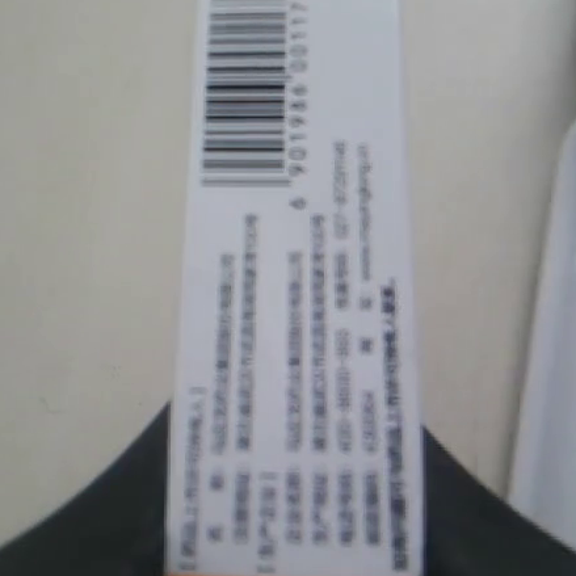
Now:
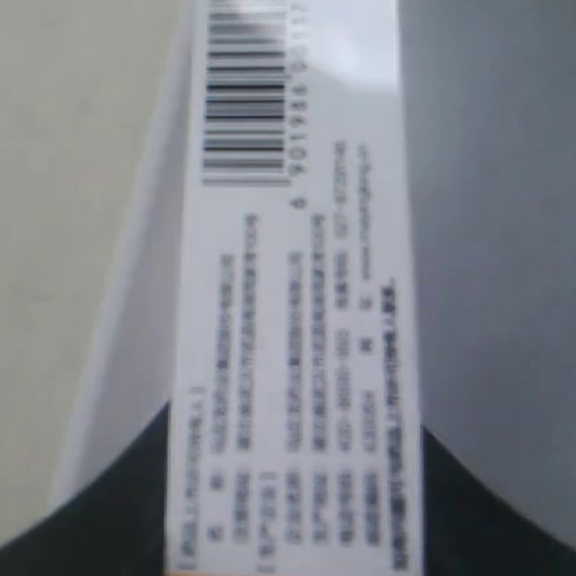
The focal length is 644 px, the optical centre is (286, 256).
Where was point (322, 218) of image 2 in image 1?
moved
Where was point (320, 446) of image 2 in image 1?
moved
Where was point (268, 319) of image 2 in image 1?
moved
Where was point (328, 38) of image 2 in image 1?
moved
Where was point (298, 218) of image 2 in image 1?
moved
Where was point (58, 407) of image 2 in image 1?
hidden
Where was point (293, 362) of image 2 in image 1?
moved
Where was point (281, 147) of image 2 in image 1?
moved
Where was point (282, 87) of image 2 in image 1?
moved
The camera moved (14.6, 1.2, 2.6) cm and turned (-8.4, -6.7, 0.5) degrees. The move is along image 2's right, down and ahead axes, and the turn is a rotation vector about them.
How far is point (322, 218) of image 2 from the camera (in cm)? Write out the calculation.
Match in image 1: it moved, so can't triangulate
Depth ≈ 7.7 cm
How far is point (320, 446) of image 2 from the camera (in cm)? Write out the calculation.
Match in image 1: it moved, so can't triangulate
Depth ≈ 6.8 cm
